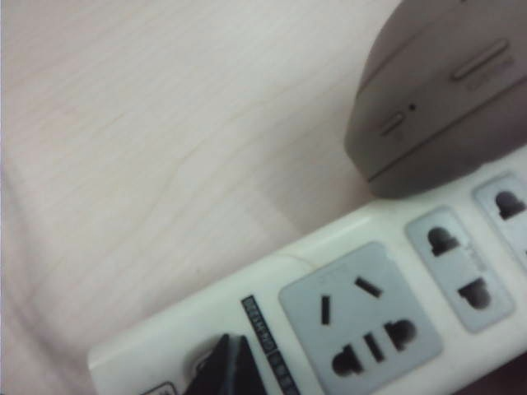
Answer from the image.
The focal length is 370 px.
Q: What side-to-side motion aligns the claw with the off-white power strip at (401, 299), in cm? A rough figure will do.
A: Estimate: 4 cm right.
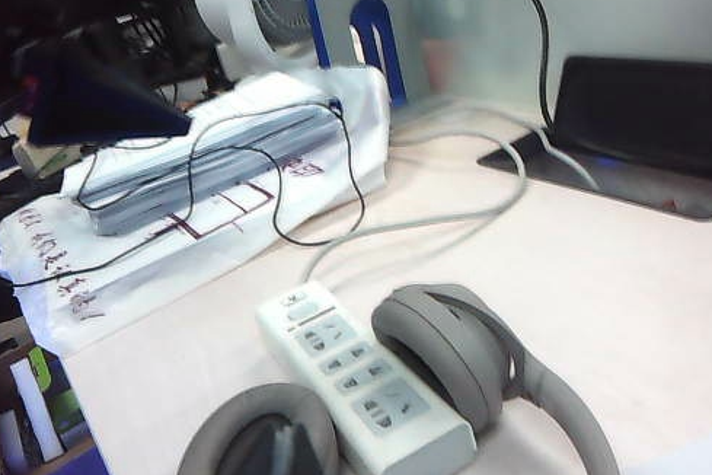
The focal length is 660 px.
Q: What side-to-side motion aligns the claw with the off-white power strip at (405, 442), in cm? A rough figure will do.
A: Estimate: 4 cm right.
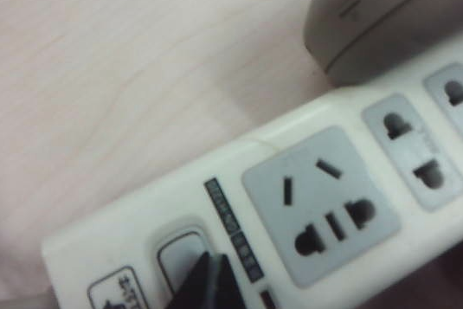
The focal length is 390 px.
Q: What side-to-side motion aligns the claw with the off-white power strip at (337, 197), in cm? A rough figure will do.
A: Estimate: 3 cm right.
